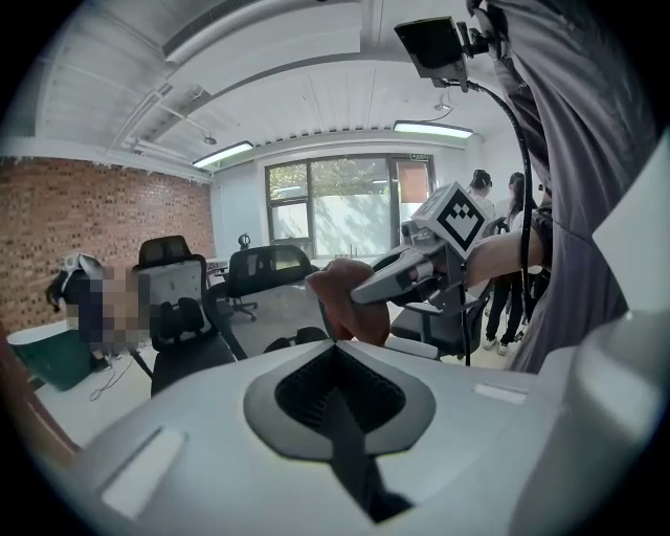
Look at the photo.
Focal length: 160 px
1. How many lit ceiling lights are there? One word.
Two
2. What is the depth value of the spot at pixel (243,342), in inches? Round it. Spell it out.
nineteen inches
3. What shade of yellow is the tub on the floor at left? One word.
Green
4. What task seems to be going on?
Handling a reddish-brown item with a gripper
